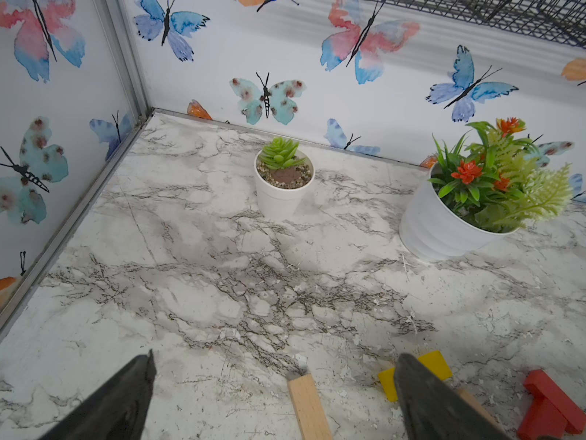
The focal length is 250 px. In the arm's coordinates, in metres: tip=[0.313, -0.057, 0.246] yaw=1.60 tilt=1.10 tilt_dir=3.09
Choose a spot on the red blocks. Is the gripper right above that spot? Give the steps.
Red blocks: pixel (549, 407)
Where the gripper would land: (237, 396)
Offset right in the picture ≈ 0.394 m
Offset up in the picture ≈ -0.009 m
Picture right, in the arm's axes = (cos(yaw), sin(yaw)) = (cos(1.60), sin(1.60)) = (-0.029, 1.000)
Picture up, in the arm's axes = (-sin(yaw), cos(yaw)) = (-1.000, -0.029)
Move = offset right × picture right + offset up × picture up = 0.394 × (-0.029, 1.000) + (-0.009) × (-1.000, -0.029) = (-0.002, 0.394) m
Target = tip + move = (0.313, -0.057) + (-0.002, 0.394) = (0.311, 0.337) m
Length of the move = √((-0.002)² + 0.394²) = 0.394 m
Lined up (within 0.02 m)? 0.394 ≥ 0.02, so no
